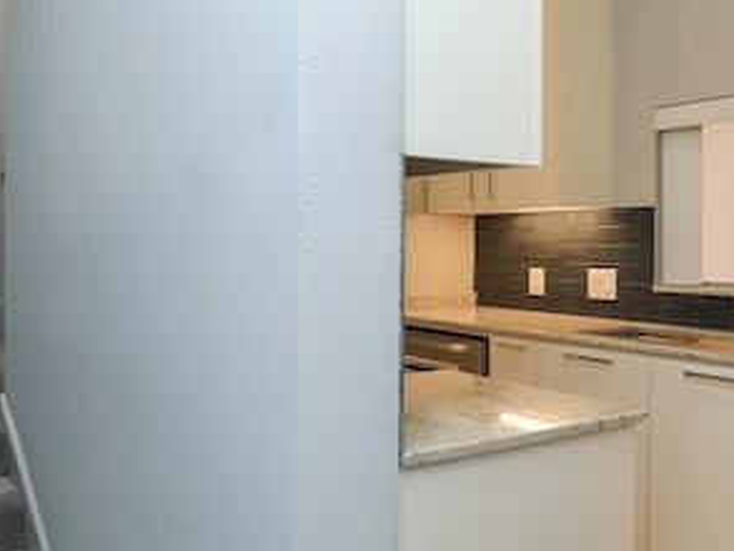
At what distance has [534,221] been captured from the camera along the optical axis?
365 cm

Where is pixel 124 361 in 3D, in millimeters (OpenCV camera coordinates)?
(-587, 210, 1582)

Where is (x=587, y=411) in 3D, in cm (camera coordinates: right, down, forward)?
(42, 28, 158)

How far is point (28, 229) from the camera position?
2.15 meters

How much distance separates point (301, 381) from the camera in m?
1.08

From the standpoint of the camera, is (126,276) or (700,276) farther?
(700,276)

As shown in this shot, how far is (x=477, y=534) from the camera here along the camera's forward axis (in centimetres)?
133

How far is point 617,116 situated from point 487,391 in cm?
196

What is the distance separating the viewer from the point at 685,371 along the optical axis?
8.39ft

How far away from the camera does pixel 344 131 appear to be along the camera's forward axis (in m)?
1.11

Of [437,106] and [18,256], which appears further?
[18,256]

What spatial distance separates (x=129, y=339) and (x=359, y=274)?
2.30 feet

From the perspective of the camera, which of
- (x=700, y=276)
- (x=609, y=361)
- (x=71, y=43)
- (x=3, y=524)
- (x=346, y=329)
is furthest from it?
(x=700, y=276)

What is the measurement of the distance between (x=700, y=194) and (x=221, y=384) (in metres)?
2.56

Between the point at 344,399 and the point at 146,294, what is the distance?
594 millimetres

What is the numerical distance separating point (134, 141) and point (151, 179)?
13 cm

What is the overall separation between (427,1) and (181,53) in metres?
0.48

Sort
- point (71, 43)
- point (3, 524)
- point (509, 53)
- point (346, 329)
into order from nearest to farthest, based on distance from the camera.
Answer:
point (346, 329) < point (509, 53) < point (71, 43) < point (3, 524)

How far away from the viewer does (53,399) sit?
201 centimetres

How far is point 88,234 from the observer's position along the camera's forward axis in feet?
5.67

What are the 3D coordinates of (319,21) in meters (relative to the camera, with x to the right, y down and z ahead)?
(-0.08, -0.39, 1.06)

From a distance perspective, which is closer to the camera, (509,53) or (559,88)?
(509,53)

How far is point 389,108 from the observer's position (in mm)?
1174
